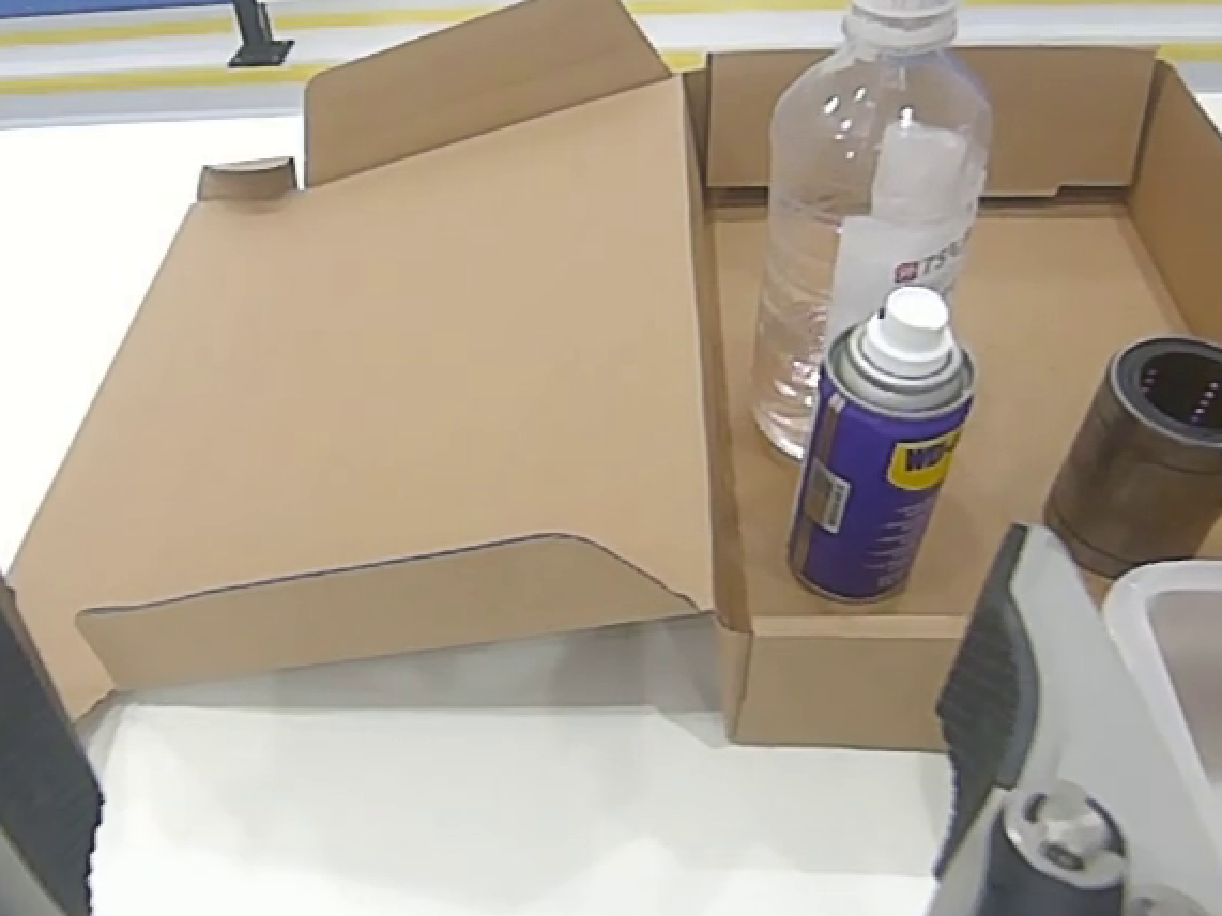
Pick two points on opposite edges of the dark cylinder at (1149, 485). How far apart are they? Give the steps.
Real size ≈ 8.2 cm
Edge pixels: (1105, 574), (1219, 346)
Size in pixels = √((1219 - 1105)² + (574 - 346)²) = 255 px
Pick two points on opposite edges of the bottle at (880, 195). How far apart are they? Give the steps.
Real size ≈ 6.2 cm
Edge pixels: (770, 186), (977, 203)
Size in pixels = √((977 - 770)² + (203 - 186)²) = 208 px
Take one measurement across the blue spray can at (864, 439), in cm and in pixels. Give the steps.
Real size ≈ 4.0 cm
Edge pixels: (812, 429), (950, 457)
Size in pixels = √((950 - 812)² + (457 - 429)²) = 141 px
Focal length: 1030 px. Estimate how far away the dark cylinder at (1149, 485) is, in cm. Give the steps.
Depth = focal length · real size / size in pixels = 1030 · 8.2 / 255 = 33.1 cm
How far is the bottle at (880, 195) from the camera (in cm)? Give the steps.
Depth = focal length · real size / size in pixels = 1030 · 6.2 / 208 = 30.7 cm
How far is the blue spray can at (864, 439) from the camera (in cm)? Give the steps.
Depth = focal length · real size / size in pixels = 1030 · 4.0 / 141 = 29.2 cm
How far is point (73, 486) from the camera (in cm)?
42.8
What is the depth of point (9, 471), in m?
0.45
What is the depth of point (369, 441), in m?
0.39
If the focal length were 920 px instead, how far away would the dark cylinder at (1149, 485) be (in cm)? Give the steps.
Depth = focal length · real size / size in pixels = 920 · 8.2 / 255 = 29.6 cm
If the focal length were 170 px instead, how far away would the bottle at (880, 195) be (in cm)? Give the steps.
Depth = focal length · real size / size in pixels = 170 · 6.2 / 208 = 5.1 cm
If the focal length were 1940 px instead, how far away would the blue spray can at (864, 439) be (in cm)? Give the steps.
Depth = focal length · real size / size in pixels = 1940 · 4.0 / 141 = 55.0 cm
